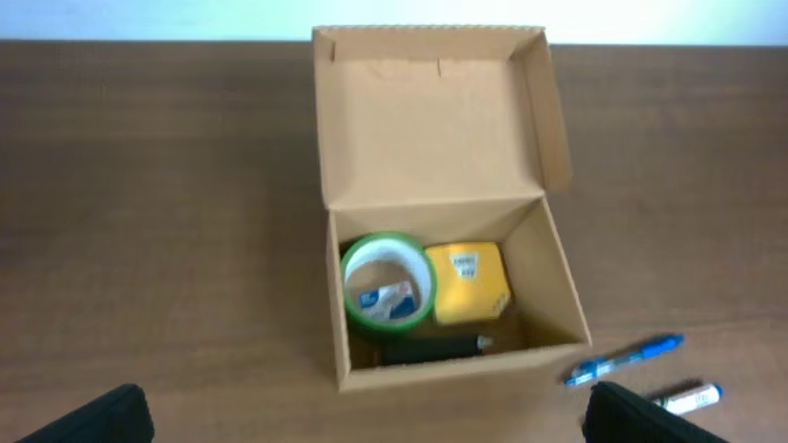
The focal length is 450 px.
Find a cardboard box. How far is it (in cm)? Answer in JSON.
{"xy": [445, 150], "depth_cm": 38.9}
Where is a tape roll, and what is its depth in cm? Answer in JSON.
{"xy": [387, 246], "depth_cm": 42.8}
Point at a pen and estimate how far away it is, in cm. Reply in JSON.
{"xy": [598, 366], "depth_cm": 42.9}
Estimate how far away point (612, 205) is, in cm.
52.1
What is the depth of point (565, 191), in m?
0.52
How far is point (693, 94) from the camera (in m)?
0.61
